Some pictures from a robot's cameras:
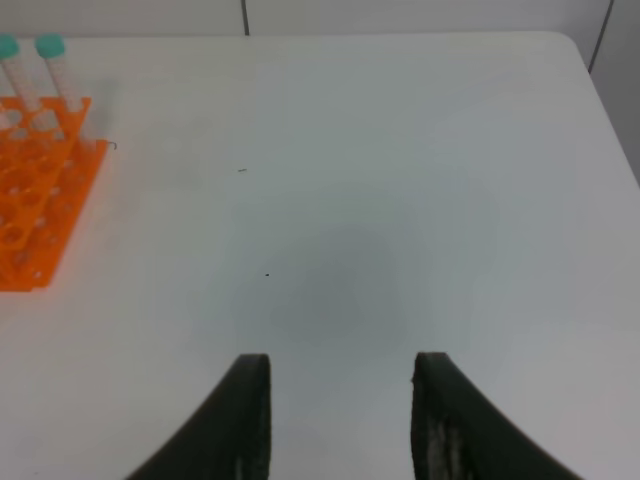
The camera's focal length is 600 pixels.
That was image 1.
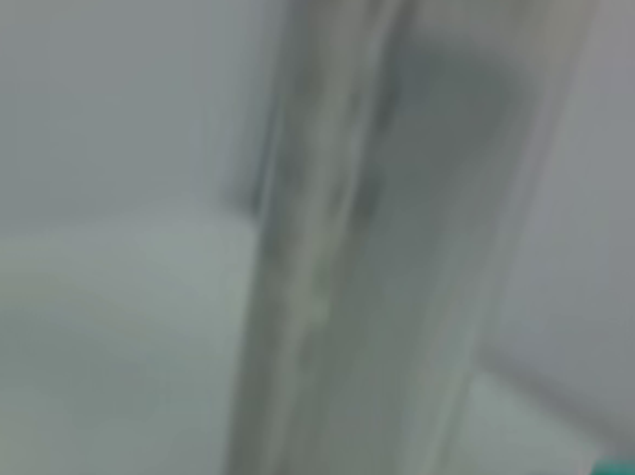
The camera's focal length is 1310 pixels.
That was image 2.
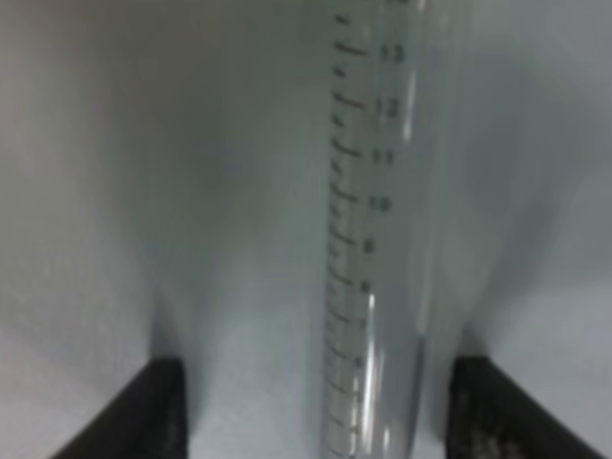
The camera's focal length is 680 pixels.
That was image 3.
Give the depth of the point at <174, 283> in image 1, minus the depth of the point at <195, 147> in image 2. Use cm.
-48.3 cm.
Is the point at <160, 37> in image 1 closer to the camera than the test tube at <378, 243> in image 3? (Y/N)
N.
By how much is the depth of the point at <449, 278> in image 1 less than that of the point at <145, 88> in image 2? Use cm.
43.4 cm.
